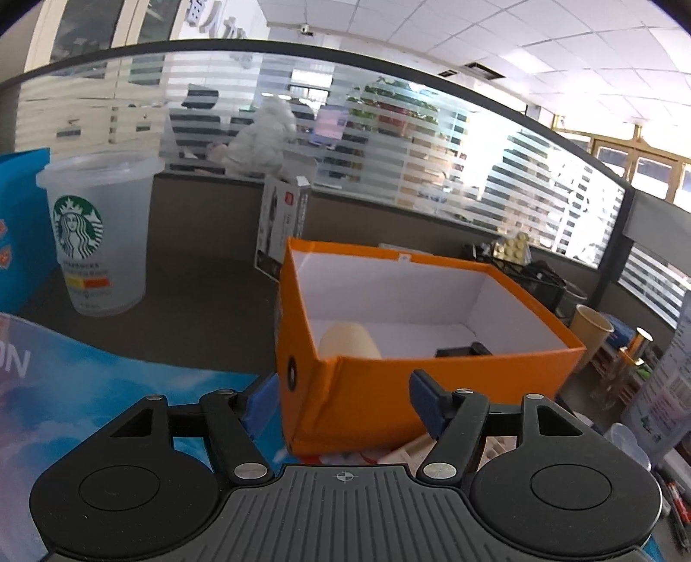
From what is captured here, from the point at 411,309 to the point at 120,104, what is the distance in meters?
0.55

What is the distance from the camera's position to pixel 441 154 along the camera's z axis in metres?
0.44

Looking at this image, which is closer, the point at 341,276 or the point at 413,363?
the point at 413,363

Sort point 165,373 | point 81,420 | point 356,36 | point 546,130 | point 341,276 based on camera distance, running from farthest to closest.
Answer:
1. point 356,36
2. point 546,130
3. point 341,276
4. point 165,373
5. point 81,420

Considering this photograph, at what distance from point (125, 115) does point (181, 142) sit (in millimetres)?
122

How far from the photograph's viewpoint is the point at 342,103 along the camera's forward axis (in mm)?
396

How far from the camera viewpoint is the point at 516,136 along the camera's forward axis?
1.394 feet

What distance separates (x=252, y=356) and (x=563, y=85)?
15.469 feet

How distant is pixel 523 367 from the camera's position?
0.757ft

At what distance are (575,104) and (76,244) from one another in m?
5.39

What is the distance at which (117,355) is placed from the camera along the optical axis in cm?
25.1

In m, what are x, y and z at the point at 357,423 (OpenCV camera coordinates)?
(0.008, 0.085, 0.210)

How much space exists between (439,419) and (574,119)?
587.6 cm

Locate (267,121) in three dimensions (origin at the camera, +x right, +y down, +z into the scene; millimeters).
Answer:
(-111, -251, 399)

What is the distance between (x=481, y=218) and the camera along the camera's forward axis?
493 millimetres

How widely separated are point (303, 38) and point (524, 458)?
16.751 feet

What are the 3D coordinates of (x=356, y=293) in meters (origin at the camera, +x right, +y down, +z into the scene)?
(0.012, -0.006, 0.382)

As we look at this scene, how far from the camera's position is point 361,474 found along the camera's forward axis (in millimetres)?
60

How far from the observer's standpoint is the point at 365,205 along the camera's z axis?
0.47 m

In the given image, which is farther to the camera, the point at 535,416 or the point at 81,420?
the point at 81,420

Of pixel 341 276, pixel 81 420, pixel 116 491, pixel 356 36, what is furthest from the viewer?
pixel 356 36

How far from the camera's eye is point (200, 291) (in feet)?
1.29
